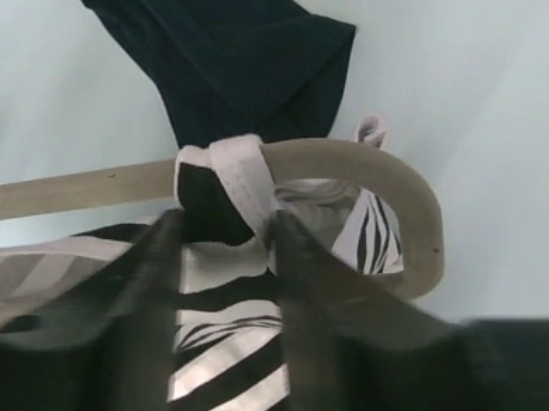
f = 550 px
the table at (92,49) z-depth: 519 millimeters
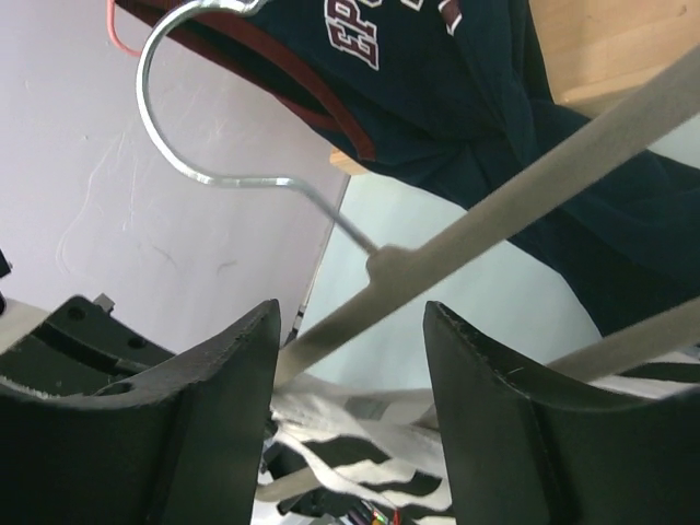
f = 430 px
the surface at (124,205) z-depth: 568 millimeters
